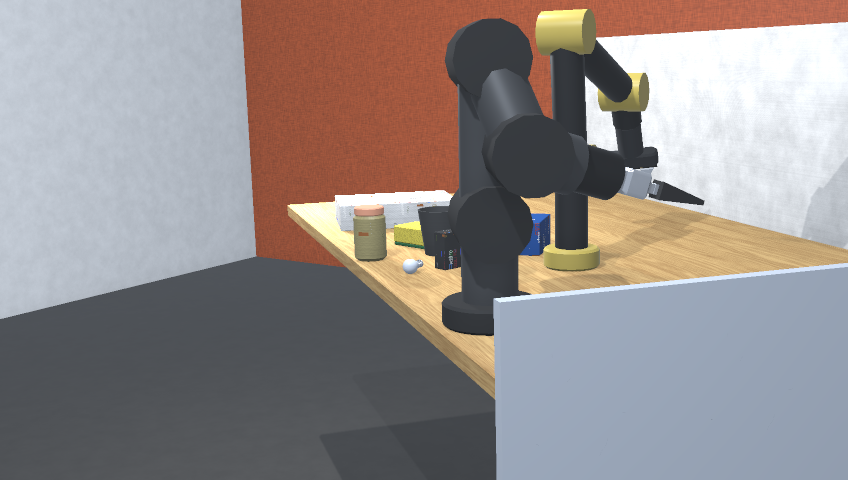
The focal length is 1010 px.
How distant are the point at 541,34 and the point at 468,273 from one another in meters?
0.505

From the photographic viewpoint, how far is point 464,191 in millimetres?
1371

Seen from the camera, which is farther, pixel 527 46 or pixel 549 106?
pixel 549 106

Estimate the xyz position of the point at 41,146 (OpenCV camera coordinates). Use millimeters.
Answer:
(-1755, -429, 4633)

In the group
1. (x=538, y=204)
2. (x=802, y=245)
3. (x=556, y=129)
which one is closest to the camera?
(x=556, y=129)

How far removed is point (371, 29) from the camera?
5.074 m

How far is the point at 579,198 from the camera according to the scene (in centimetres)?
174.1

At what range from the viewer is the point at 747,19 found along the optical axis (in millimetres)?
3990

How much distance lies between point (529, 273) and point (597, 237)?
368 millimetres

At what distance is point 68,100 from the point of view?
15.516 feet

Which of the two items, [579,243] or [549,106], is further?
[549,106]

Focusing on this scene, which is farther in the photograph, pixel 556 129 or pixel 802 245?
pixel 802 245

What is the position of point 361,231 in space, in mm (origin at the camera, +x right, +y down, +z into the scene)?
(-116, -16, 1871)

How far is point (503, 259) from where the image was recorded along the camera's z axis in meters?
1.351

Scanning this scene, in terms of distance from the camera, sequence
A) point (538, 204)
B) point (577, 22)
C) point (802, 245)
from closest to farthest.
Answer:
point (577, 22)
point (802, 245)
point (538, 204)

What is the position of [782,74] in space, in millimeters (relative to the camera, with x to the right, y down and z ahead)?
(711, -328, 2004)

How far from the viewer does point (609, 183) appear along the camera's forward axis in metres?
1.322

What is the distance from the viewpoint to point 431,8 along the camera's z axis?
4845 mm

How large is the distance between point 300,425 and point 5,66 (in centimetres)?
240.8

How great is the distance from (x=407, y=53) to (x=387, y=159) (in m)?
0.548

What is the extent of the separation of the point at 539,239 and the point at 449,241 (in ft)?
0.643

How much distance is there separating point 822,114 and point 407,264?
0.839 metres

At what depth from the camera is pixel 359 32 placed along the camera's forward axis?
5.121 meters
